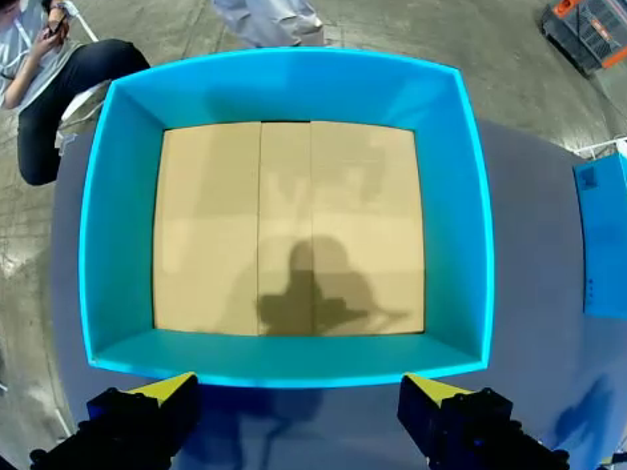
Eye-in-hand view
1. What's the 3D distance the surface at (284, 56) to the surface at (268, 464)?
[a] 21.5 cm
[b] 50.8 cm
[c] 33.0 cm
b
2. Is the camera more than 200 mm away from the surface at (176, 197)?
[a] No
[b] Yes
b
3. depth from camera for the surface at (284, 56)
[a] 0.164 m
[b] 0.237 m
b
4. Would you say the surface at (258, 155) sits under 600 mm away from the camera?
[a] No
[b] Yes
b
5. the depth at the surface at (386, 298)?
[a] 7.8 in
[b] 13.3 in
b
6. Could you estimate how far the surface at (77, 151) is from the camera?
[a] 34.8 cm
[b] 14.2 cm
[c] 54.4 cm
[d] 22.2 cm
a
